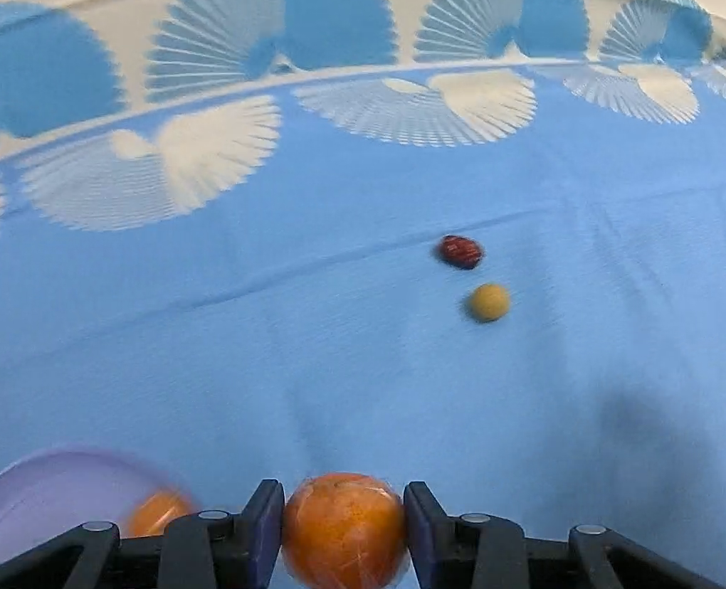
the small yellow fruit at (487, 303) or the plastic-wrapped orange at (344, 535) nearer to camera
Answer in a sentence. I'd say the plastic-wrapped orange.
the red date at (461, 251) or the lilac bowl at (28, 486) nearer to camera
Answer in a sentence. I'd say the lilac bowl.
the surface at (107, 486) or the blue cloth at (221, 374) nearer to camera
Answer in a sentence. I'd say the surface at (107, 486).
the surface at (171, 412) or the surface at (450, 105) nearer to camera
Answer in a sentence. I'd say the surface at (171, 412).
the surface at (122, 39) or the surface at (65, 365) nearer to camera
Answer in a sentence. I'd say the surface at (65, 365).
Depth estimate for the surface at (386, 331), please. Tell me briefly. Somewhere near 0.358 m.
How far does the surface at (24, 353) lie from the point of view of this shot? Answer in a sentence. Its depth is about 0.345 m.
How far apart, point to point, are the red date at (461, 251) and the lilac bowl at (28, 486)? Tell me briefly. Around 0.338 m, point to point.
